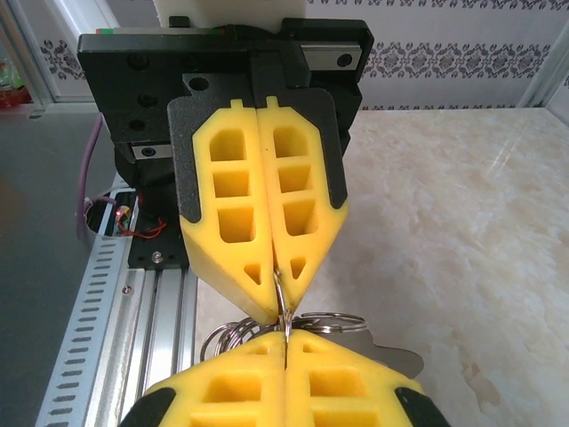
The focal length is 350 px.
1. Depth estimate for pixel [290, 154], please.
around 0.117 m
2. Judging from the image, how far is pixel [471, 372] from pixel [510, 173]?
around 0.370 m
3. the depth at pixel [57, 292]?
around 0.382 m
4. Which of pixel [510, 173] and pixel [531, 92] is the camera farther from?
pixel [531, 92]
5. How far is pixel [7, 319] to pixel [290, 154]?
around 0.396 m
